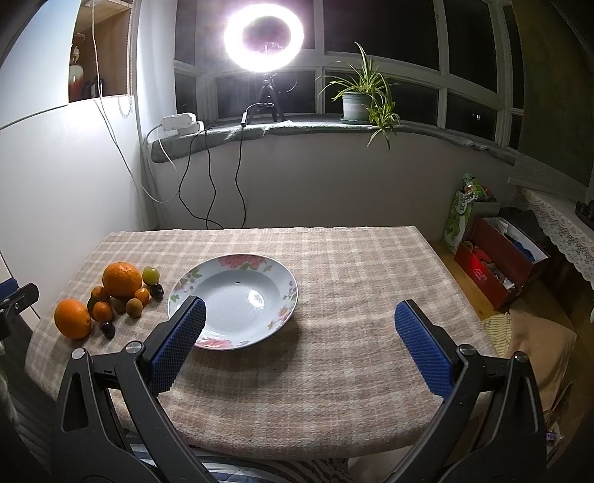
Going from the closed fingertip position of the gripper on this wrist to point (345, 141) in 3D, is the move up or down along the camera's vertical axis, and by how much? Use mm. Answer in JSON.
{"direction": "up", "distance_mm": 326}

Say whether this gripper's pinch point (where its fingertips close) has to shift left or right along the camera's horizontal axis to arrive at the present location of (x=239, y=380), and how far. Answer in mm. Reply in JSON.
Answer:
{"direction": "left", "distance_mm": 67}

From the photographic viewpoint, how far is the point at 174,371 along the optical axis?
0.226 ft

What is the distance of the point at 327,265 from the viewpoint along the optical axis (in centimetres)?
38.5

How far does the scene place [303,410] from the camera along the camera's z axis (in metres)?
0.179

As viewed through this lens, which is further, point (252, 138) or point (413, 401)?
point (252, 138)

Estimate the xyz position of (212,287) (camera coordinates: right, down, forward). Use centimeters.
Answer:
(-13.1, 8.0, 32.3)

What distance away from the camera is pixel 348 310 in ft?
0.977

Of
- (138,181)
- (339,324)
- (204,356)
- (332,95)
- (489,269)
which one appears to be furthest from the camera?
(332,95)

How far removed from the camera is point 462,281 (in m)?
0.640

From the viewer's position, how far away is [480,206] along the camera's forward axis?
0.649m

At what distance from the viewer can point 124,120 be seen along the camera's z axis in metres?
0.518

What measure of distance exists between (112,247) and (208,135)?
0.438 m

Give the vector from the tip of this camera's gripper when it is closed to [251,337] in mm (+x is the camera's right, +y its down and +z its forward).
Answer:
(-55, 81, 109)

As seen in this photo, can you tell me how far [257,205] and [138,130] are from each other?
1.761 feet

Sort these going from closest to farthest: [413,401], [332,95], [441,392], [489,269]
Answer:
[441,392]
[413,401]
[489,269]
[332,95]

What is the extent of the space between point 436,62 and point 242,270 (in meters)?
1.803

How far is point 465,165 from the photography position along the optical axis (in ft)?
2.247

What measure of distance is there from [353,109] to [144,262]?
29.02 inches

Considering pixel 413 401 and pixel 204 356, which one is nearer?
pixel 413 401

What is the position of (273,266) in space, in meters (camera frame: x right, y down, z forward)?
(-0.038, 0.048, 0.339)

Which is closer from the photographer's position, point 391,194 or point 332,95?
point 391,194

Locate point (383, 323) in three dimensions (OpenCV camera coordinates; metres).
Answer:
(0.111, 0.116, 0.271)

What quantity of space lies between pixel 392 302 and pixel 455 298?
10.9cm

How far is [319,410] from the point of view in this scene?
178 mm

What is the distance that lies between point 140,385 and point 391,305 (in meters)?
0.316

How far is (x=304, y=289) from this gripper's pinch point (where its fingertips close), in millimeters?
214
